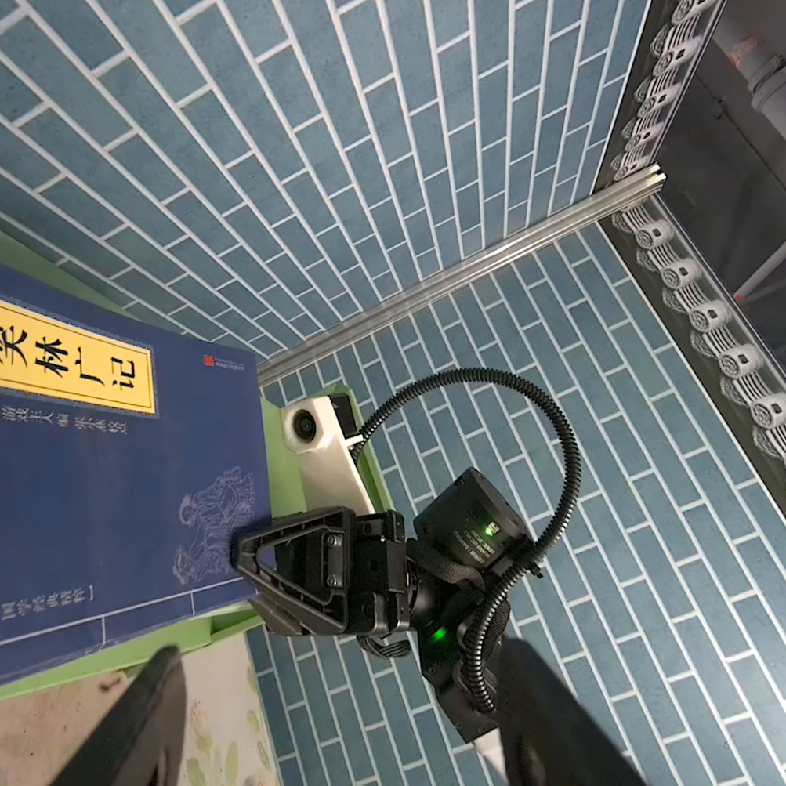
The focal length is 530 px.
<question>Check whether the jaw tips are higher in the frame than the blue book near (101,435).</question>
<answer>No.</answer>
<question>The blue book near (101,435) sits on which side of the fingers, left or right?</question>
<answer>For the blue book near (101,435), it's left.</answer>
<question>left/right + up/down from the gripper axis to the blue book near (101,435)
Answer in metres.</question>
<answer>The gripper should go 0.098 metres to the left and 0.039 metres down.</answer>
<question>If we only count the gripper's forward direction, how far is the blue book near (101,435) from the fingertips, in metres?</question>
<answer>It's 0.126 metres.</answer>
